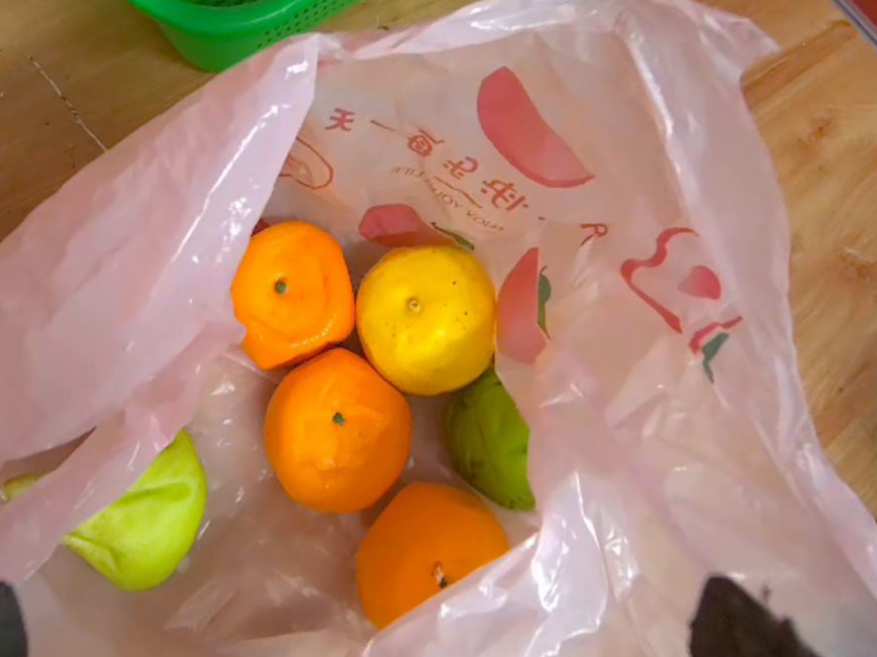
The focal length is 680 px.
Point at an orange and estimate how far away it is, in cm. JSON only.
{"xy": [340, 417], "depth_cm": 33.2}
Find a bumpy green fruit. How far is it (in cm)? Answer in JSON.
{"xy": [489, 434], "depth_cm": 33.6}
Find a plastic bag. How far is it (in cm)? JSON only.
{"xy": [543, 131], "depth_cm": 24.9}
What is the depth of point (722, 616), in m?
0.09
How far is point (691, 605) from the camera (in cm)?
20.4
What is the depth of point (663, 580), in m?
0.21
